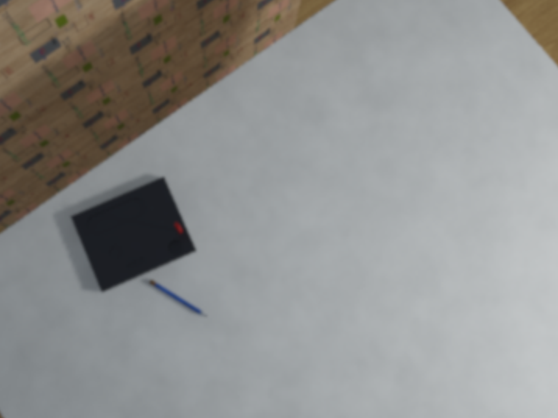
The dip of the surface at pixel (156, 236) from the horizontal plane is 0°.
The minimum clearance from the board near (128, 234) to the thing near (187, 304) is 0.012 metres.
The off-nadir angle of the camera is 12°.
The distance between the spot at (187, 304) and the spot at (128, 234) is 0.139 metres.
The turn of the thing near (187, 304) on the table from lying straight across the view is 31°.
